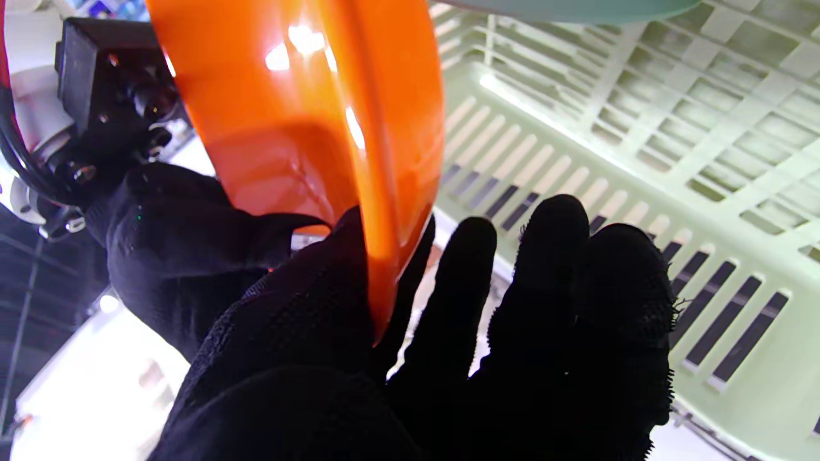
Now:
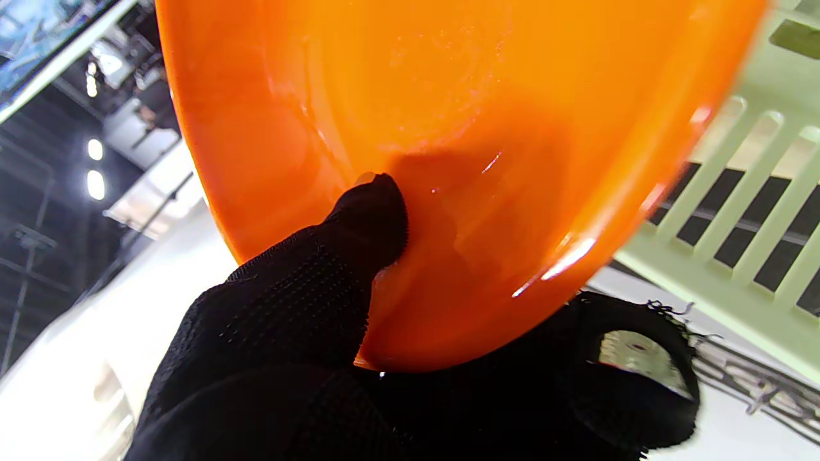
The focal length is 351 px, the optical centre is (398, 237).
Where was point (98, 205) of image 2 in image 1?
hidden
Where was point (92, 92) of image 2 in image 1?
hidden
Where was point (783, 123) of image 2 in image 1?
[691, 238]
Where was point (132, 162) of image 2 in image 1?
hidden
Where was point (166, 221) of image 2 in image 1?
hidden
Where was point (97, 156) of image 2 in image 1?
hidden
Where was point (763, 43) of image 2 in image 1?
[681, 186]
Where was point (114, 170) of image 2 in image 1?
hidden
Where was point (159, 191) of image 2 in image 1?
hidden
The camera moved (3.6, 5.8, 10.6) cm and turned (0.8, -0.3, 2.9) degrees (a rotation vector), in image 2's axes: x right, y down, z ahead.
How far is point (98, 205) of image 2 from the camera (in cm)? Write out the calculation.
Match in image 1: hidden, so can't triangulate
Estimated depth: about 375.4 cm
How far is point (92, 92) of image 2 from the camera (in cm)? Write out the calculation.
Match in image 1: hidden, so can't triangulate
Estimated depth: about 341.4 cm
